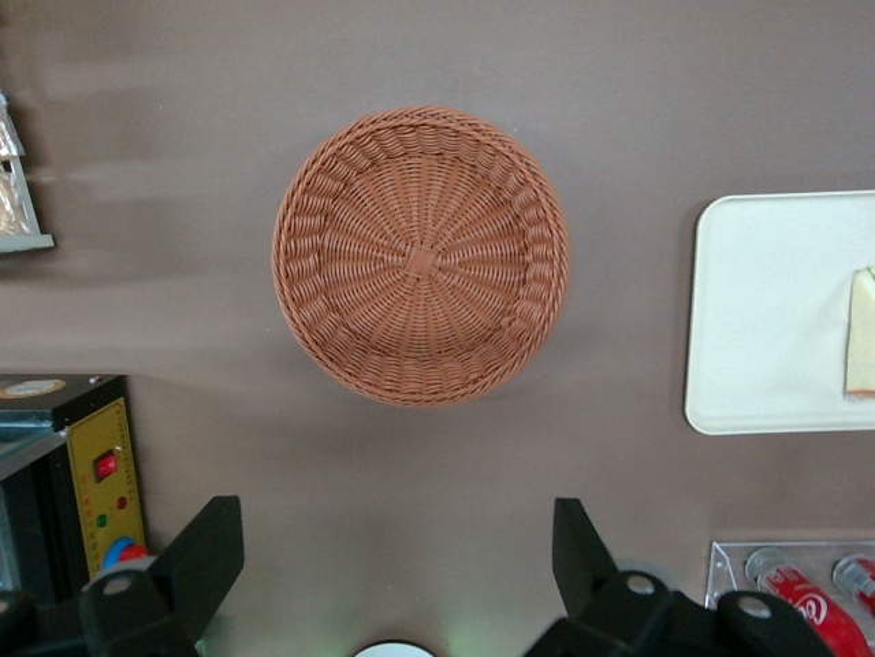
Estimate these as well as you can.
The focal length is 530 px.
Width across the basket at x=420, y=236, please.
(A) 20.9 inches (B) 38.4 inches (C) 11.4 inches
C

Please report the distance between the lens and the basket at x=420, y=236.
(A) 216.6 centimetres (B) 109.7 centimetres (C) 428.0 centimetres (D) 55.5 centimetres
D

